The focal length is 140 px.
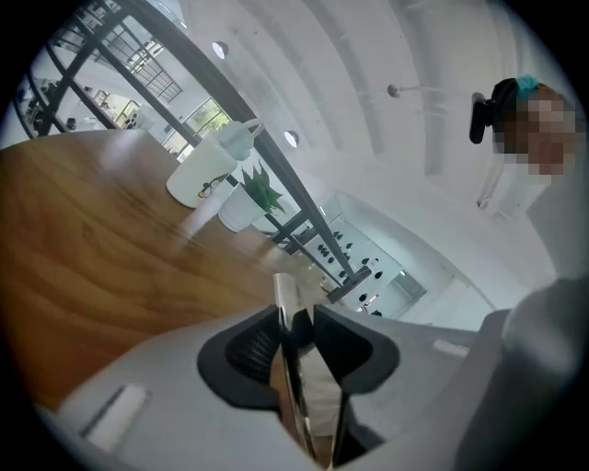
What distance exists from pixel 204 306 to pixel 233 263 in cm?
11.8

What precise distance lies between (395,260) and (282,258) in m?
3.924

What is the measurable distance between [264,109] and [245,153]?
6029mm

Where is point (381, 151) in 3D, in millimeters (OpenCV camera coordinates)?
(2045, -2046, 2714)

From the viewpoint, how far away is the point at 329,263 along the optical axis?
4.113m

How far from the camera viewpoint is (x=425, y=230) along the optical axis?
1699 millimetres

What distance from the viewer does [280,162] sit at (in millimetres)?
559

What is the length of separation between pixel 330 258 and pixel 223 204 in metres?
4.121

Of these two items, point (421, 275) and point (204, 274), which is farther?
point (421, 275)

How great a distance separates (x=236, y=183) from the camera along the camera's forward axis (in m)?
0.552

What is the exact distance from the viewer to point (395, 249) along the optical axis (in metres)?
3.203

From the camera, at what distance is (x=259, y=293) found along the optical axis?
0.246 meters

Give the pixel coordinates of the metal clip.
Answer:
(287,297)

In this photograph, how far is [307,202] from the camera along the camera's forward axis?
2.438 feet

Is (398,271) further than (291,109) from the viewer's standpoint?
No

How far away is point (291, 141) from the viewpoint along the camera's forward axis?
3321 millimetres

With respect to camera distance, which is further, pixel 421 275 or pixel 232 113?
pixel 421 275

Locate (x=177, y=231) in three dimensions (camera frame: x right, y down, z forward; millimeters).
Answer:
(-173, -8, 167)
